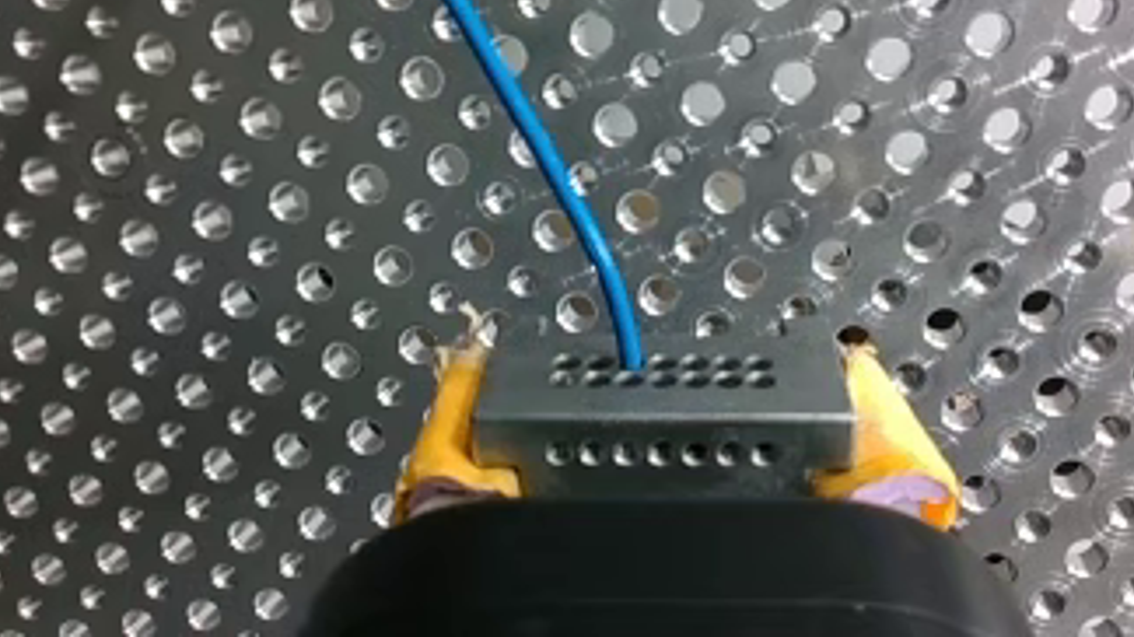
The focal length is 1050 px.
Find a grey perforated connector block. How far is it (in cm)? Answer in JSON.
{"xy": [715, 425], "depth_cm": 11.1}
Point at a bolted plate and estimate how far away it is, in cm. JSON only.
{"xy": [943, 43], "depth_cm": 21.8}
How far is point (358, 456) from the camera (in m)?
0.26
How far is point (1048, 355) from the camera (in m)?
0.23
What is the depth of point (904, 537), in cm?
8.3
